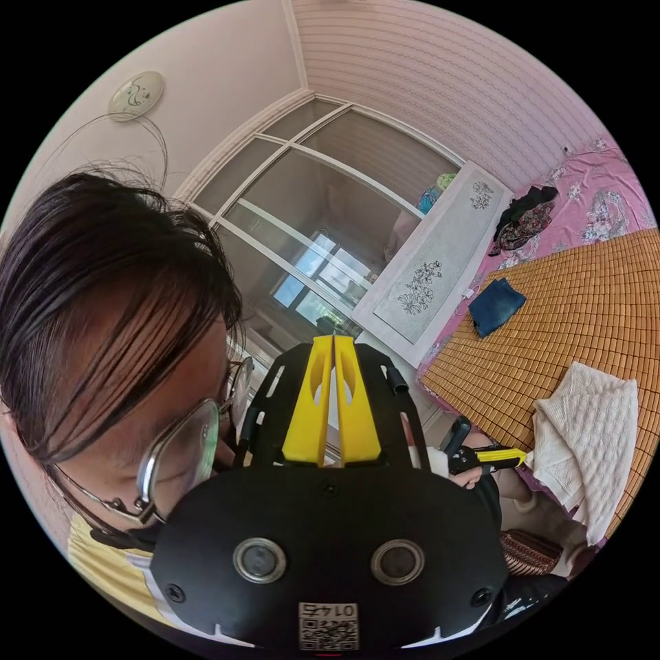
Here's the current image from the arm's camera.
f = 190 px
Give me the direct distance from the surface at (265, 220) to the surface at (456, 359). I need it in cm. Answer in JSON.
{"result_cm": 148.8}
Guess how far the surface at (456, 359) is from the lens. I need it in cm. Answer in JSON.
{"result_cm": 78.7}
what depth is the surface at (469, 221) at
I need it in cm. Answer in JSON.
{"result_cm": 99.4}
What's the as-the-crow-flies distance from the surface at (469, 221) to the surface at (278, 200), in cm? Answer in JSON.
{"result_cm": 139.2}
